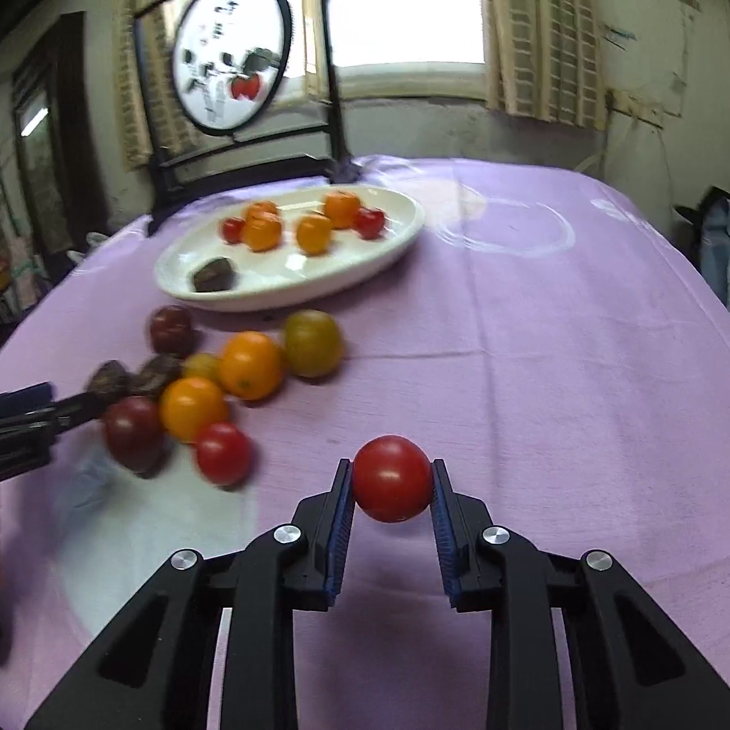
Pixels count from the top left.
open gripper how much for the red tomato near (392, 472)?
2.6 cm.

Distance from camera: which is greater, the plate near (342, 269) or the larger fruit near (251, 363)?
The plate.

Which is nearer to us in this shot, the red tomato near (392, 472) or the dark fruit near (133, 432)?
The red tomato.

